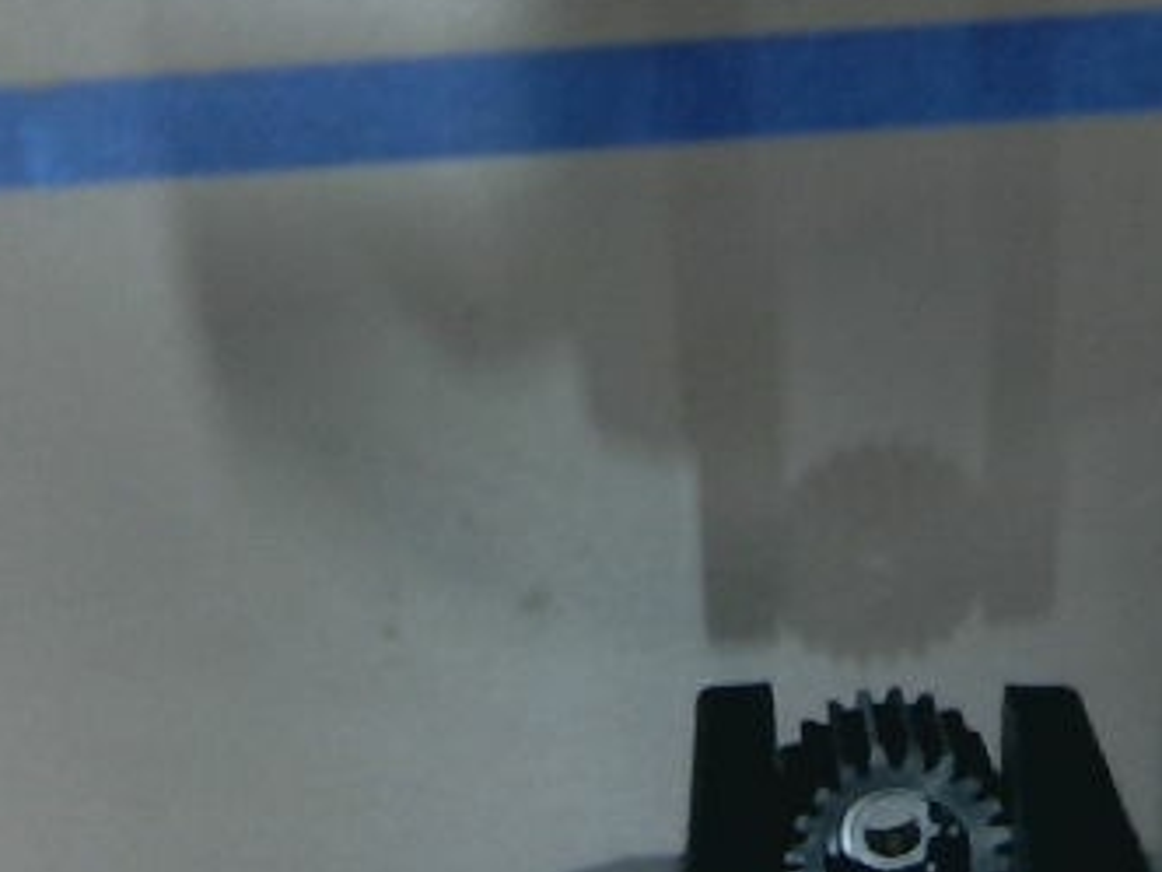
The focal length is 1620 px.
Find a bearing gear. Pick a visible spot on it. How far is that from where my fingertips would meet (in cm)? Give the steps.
Where the fingertips would meet: at (887, 788), depth ≈ 16.0 cm
Bearing gear: at (897, 856), depth ≈ 14.5 cm
Forward = object depth − fingertip depth = 14.5 − 16.0 = -1.5 cm
Right of the fingertips ≈ 0.0 cm
Down from the fingertips ≈ 0.0 cm
Distance = √(forward² + right² + down²) = √((-1.5)² + 0.0² + 0.0²) = 1.5 cm
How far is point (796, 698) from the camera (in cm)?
17.4
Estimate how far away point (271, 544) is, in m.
0.16
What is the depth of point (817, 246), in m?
0.15
